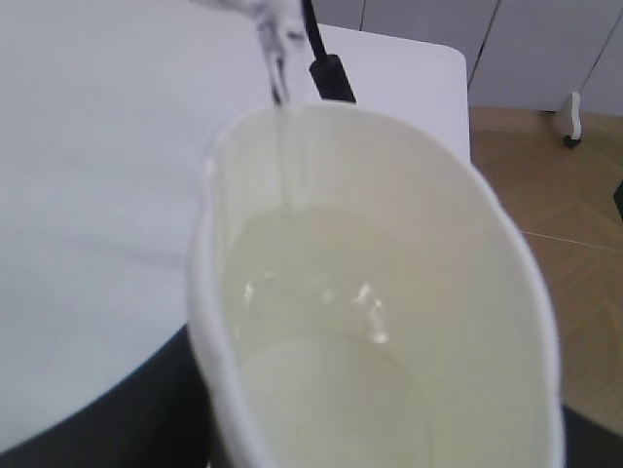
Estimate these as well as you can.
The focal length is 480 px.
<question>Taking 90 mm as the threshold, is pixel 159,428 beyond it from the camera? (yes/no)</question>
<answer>no</answer>
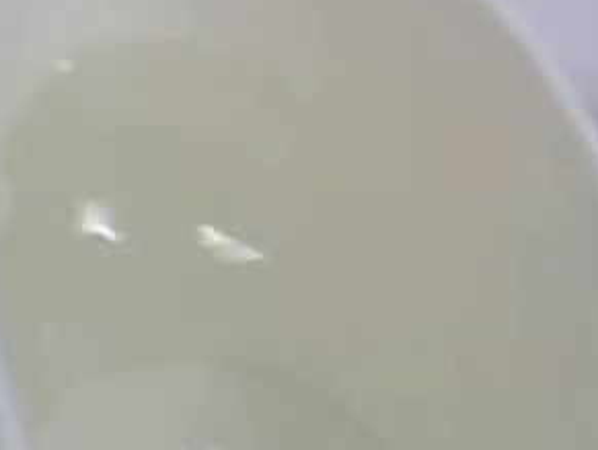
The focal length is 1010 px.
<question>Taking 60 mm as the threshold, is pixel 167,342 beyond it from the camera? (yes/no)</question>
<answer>yes</answer>
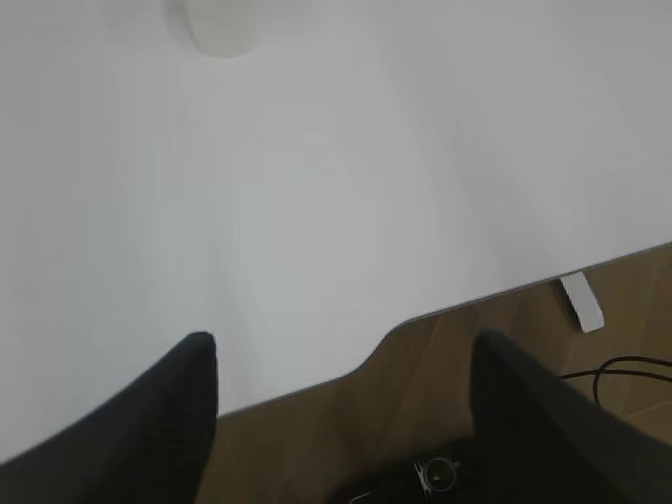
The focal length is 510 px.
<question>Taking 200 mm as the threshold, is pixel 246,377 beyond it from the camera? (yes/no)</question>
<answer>yes</answer>
